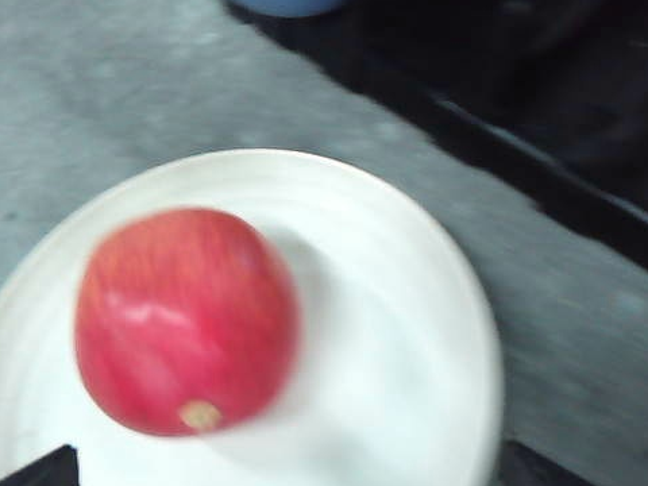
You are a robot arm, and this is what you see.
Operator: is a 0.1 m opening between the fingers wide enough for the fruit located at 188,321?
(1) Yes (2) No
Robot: 1
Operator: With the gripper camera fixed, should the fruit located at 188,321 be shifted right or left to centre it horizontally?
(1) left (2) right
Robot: 2
